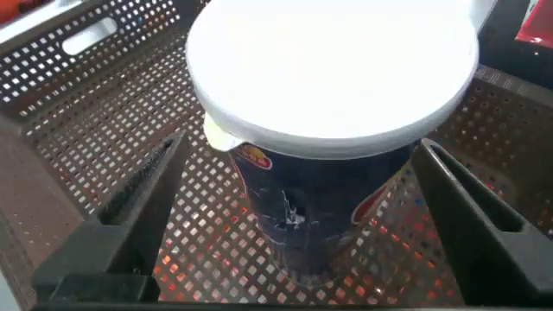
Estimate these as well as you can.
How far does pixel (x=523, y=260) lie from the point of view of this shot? around 69 mm
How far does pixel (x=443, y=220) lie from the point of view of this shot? around 99 mm
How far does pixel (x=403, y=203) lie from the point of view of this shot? around 250 mm
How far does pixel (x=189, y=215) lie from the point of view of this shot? around 261 mm
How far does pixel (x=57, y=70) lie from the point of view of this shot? around 349 mm
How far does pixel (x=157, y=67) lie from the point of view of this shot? around 370 mm
